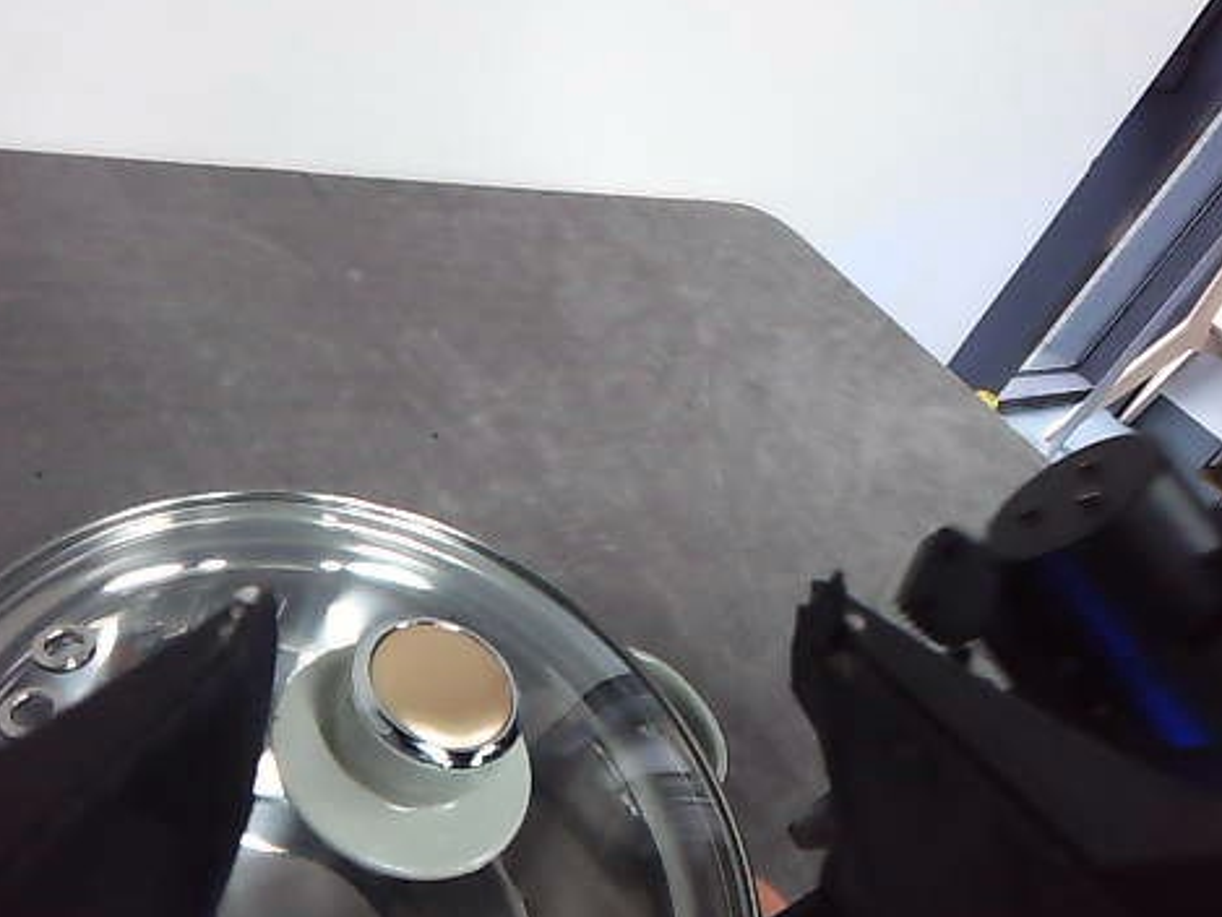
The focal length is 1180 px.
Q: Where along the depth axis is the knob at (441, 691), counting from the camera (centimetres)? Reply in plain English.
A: From the lens, the knob at (441, 691) is about 29.2 centimetres away.
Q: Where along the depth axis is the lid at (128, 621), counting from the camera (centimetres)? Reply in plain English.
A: From the lens, the lid at (128, 621) is about 36.7 centimetres away.
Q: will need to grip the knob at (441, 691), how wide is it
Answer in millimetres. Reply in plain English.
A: The true width of the knob at (441, 691) is 60 millimetres.
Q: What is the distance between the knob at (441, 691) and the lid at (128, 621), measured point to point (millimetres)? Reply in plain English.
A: Measured point to point, the knob at (441, 691) and the lid at (128, 621) are 127 millimetres apart.
